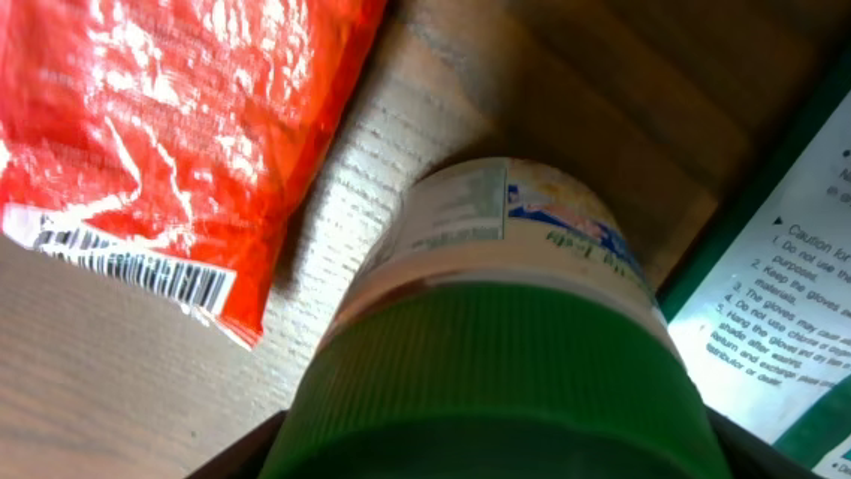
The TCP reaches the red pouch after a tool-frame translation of 5.4 cm to the left, 6.3 cm up and 2.0 cm forward.
